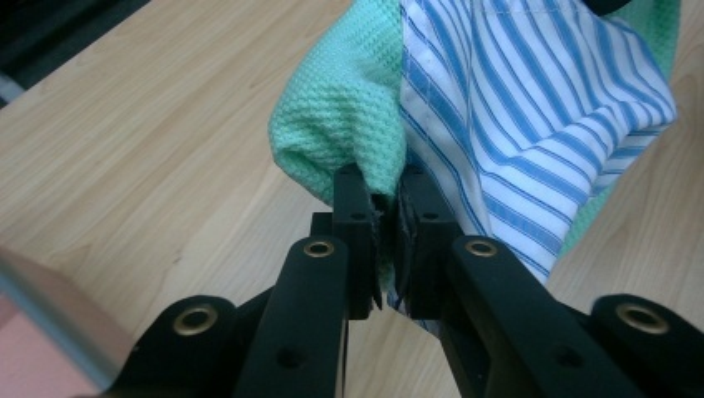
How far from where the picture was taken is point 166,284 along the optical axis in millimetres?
237

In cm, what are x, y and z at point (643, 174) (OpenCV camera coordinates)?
(20.2, -1.7, 24.8)

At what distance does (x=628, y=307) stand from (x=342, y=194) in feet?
0.197

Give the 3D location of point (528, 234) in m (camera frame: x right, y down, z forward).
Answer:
(0.049, 0.010, 0.100)

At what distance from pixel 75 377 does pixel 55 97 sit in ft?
0.840

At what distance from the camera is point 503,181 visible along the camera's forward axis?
10.7cm

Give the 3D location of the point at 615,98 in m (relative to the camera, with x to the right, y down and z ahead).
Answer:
(0.089, -0.034, 0.121)

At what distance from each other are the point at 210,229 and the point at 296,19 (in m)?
0.226

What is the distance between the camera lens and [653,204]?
9.32 inches

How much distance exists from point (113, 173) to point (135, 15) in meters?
0.199

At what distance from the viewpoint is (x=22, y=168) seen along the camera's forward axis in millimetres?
292

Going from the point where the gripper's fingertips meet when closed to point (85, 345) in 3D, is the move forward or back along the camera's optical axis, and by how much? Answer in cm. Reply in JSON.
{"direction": "forward", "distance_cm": 2.5}

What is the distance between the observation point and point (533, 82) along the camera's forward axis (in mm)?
114

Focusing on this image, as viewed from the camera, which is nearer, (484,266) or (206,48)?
(484,266)

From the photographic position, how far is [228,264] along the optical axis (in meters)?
0.240

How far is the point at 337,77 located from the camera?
0.317 feet

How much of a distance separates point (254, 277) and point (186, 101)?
17.6cm

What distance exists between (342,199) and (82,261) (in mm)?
250

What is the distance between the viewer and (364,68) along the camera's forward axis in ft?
0.325

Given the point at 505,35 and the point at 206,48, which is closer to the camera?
the point at 505,35

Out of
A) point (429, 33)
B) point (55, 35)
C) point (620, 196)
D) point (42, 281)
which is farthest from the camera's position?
point (55, 35)

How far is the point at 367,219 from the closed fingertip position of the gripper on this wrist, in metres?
0.032

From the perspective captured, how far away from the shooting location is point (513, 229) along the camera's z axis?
10.1 centimetres

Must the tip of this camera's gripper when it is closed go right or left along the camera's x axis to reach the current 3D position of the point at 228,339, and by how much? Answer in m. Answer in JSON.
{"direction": "left", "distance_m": 0.029}

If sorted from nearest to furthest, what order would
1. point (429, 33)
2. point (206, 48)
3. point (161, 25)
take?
1. point (429, 33)
2. point (206, 48)
3. point (161, 25)

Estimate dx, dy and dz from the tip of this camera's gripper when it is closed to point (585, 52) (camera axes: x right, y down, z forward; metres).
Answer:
(0.066, -0.050, 0.004)

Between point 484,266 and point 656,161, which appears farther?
point 656,161
